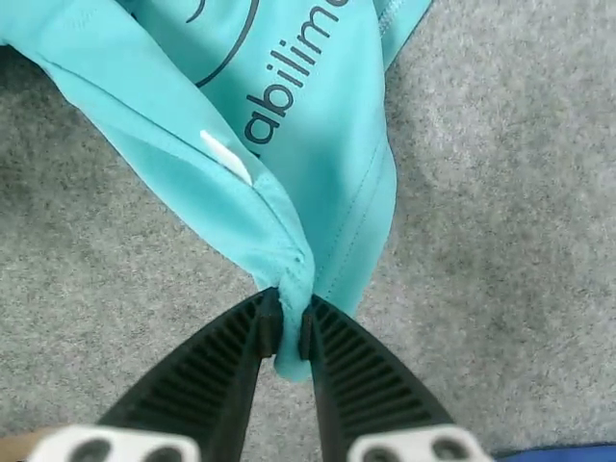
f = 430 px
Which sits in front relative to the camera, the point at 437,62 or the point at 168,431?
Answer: Of the point at 437,62 and the point at 168,431, the one in front from the camera's view is the point at 168,431.
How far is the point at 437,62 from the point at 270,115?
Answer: The distance of the point at 437,62 from the point at 270,115 is about 94 millimetres.
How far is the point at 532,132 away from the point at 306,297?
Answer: Between the point at 532,132 and the point at 306,297, the distance is 185 millimetres.
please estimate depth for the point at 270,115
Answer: The distance from the camera to the point at 270,115 comes out to 206 millimetres.
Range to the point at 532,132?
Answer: Relative to the camera, the point at 532,132 sits at a depth of 244 millimetres.
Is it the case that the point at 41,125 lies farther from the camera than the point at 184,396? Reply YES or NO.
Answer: YES
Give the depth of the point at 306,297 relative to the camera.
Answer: The distance between the lens and the point at 306,297 is 130 millimetres.
